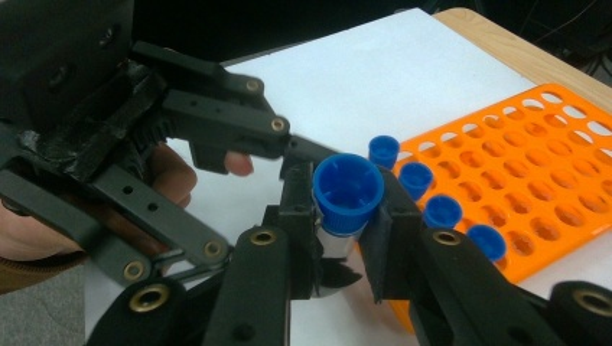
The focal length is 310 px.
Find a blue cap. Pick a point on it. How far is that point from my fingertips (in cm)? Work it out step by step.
Where the fingertips would meet: at (330, 190), depth ≈ 11.2 cm
Blue cap: at (347, 183), depth ≈ 9.5 cm
Ahead = object depth - fingertip depth = 9.5 - 11.2 = -1.7 cm
Right of the fingertips ≈ 0.4 cm
Down from the fingertips ≈ -0.3 cm
Distance = sqrt(ahead^2 + right^2 + down^2) = sqrt((-1.7)^2 + 0.4^2 + (-0.3)^2) = 1.8 cm
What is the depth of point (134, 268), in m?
0.099
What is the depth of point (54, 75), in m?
0.101
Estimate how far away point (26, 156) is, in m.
0.101
